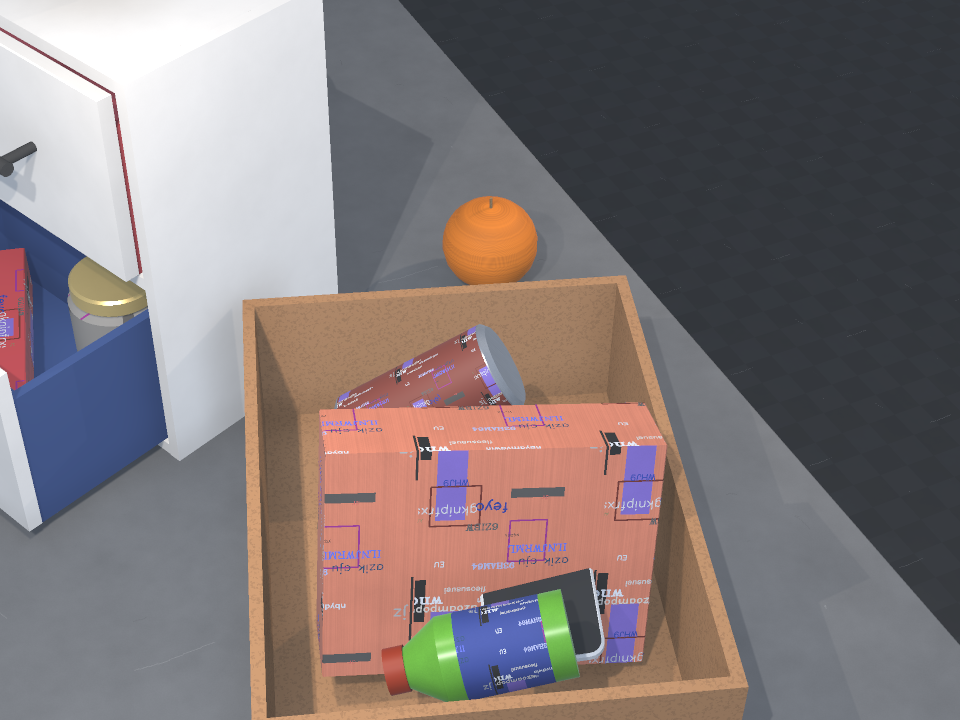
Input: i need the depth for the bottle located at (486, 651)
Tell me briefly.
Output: The bottle located at (486, 651) sits about 101.1 centimeters away.
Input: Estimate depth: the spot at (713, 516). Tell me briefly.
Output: I'd estimate 126.6 centimeters.
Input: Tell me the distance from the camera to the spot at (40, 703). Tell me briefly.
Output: Maybe 112.6 centimeters.
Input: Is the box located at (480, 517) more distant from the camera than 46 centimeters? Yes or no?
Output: yes
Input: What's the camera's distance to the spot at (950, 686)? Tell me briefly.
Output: The camera is 114.9 centimeters from the spot at (950, 686).
